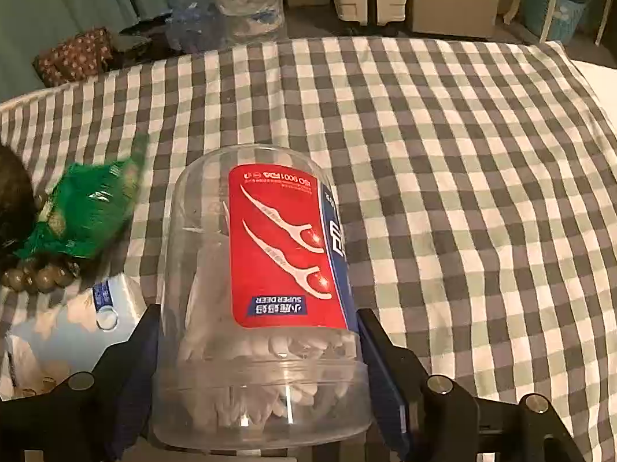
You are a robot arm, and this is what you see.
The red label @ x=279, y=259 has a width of 2.9 cm.
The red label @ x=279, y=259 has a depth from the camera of 9.7 cm.
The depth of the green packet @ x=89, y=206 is 14.4 cm.
